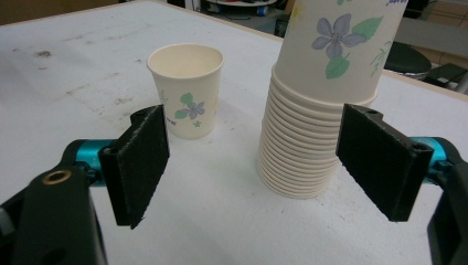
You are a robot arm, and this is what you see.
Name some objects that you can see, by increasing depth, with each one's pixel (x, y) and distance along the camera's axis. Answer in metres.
- single floral paper cup: [332, 51]; 0.129 m
- stack of paper cups: [333, 54]; 0.130 m
- single floral paper cup: [187, 76]; 0.202 m
- black round stool: [403, 60]; 0.980 m

